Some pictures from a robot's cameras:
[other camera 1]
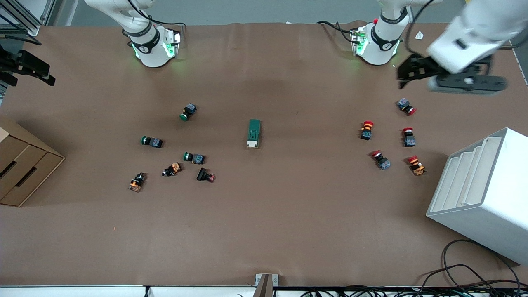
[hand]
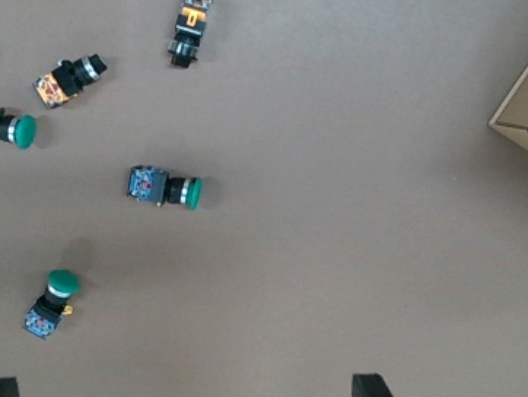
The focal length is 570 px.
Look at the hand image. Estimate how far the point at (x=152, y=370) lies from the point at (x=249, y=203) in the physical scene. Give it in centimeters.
Best guess: 24.2 cm.

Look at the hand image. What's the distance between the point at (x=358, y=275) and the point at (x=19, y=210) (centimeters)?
About 40.4 cm.

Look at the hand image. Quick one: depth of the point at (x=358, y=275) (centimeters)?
It's about 67.8 cm away.

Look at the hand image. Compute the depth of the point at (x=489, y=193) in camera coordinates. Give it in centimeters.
It's roughly 66.3 cm from the lens.

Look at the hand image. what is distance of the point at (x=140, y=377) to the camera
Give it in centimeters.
Looks like 69.6 cm.

